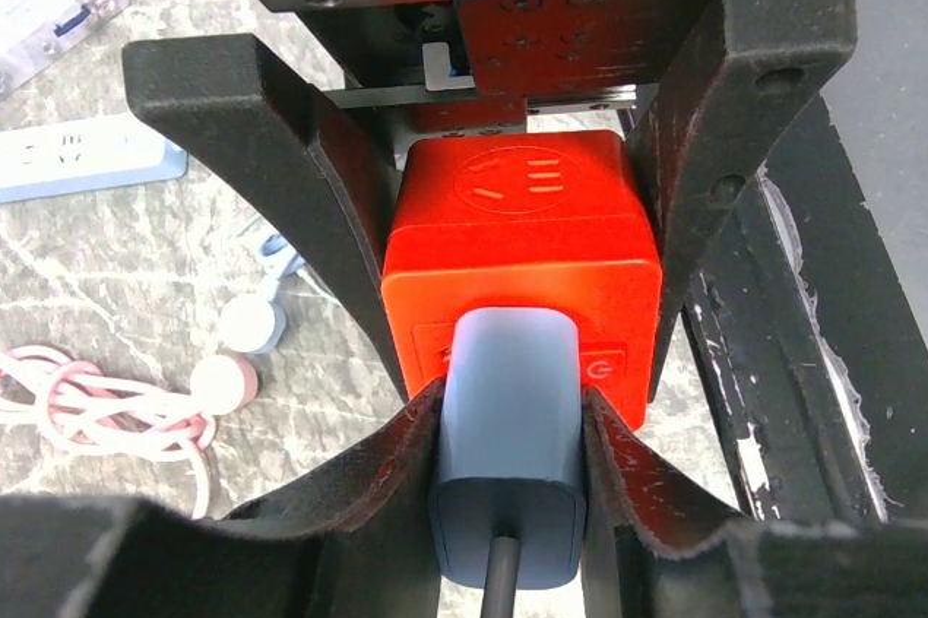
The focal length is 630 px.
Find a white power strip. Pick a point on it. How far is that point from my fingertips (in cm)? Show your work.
Where the fingertips would meet: pixel (518, 398), depth ≈ 14.9 cm
White power strip: pixel (101, 152), depth ≈ 44.2 cm
Ahead = object depth - fingertip depth = 44.2 - 14.9 = 29.3 cm
Right of the fingertips ≈ -30.8 cm
Down from the fingertips ≈ -13.9 cm
Total distance = √(ahead² + right² + down²) = √(29.3² + (-30.8)² + (-13.9)²) = 44.7 cm
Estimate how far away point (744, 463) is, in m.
0.362
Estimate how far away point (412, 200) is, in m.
0.138
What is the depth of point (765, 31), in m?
0.092
